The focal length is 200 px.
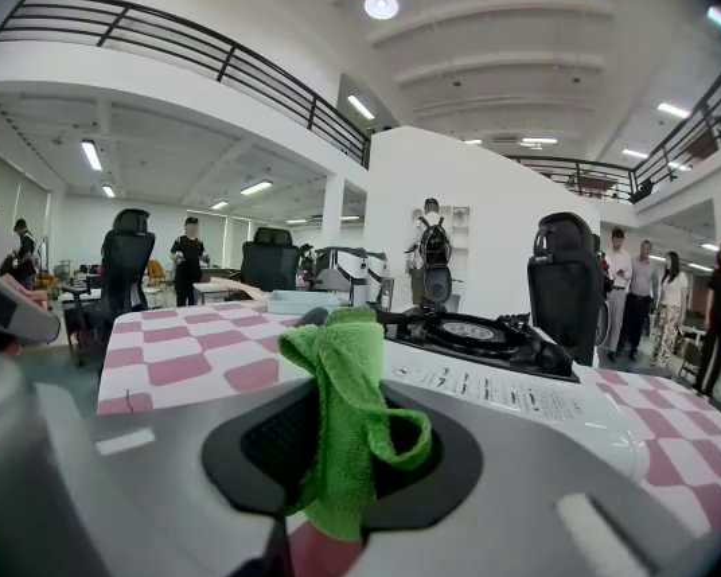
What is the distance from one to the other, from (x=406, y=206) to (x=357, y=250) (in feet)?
4.52

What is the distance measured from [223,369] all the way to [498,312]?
324.2 centimetres

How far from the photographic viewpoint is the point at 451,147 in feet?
9.21

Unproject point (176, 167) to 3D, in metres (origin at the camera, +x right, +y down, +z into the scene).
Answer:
(-3.488, -2.320, 2.631)

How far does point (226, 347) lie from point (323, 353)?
0.946 feet

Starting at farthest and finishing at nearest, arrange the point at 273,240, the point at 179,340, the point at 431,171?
the point at 431,171 → the point at 273,240 → the point at 179,340

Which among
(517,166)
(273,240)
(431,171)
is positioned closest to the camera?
(273,240)

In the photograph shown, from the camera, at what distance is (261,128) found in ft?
6.23

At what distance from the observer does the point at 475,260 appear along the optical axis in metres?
2.75

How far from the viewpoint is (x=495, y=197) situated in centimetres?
254.1

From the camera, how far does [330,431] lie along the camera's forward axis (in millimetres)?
76

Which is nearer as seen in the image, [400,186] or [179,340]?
[179,340]

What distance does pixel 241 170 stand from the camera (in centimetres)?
318.0

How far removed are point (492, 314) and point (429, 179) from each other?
2323mm

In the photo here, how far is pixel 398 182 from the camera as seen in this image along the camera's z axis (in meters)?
3.35

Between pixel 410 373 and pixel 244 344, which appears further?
pixel 244 344

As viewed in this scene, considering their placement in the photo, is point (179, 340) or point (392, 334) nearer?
point (392, 334)

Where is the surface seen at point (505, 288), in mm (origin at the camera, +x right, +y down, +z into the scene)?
(2049, 11, 2565)

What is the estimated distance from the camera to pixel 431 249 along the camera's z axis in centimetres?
217.9

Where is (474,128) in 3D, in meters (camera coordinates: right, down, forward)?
(3.616, -4.914, 4.864)

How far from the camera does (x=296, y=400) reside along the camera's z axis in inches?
2.95

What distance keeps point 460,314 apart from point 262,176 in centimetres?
459.2

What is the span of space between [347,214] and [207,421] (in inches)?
220.52
